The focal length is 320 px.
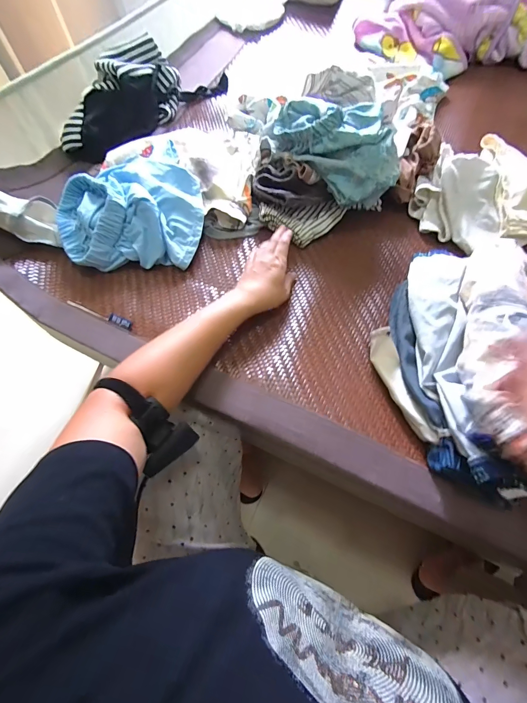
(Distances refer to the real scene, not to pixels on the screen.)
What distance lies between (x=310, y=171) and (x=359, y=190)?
0.278 ft

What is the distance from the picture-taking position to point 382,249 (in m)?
0.57

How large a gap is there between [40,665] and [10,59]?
1.49 metres

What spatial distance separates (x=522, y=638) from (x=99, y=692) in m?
0.45

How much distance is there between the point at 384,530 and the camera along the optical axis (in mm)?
1317

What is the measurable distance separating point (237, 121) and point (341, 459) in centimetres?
64.8

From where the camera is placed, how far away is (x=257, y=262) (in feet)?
1.60

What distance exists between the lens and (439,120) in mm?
730

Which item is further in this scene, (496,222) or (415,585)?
(415,585)

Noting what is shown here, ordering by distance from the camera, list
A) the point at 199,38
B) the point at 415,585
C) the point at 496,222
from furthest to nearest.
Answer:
the point at 199,38, the point at 415,585, the point at 496,222

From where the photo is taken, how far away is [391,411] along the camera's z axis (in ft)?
1.41

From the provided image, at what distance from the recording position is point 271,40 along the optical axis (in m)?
0.89

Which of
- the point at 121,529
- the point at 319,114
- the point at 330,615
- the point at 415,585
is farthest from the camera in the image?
the point at 415,585

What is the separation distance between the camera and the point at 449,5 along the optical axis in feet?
2.46

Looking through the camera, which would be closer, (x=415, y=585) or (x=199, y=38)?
(x=415, y=585)

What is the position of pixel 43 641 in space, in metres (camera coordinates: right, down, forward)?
(-0.103, 0.135, 0.150)

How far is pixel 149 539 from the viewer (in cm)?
40.2

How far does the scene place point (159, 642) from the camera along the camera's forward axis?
0.18 m

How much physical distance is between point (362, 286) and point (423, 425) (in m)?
0.24

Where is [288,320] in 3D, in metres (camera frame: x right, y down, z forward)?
(0.039, -0.048, 0.496)

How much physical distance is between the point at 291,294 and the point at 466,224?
1.081 feet

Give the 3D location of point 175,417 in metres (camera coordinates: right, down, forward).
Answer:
(-0.121, 0.090, 0.442)

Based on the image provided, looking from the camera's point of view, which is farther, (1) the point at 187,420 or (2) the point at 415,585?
(2) the point at 415,585
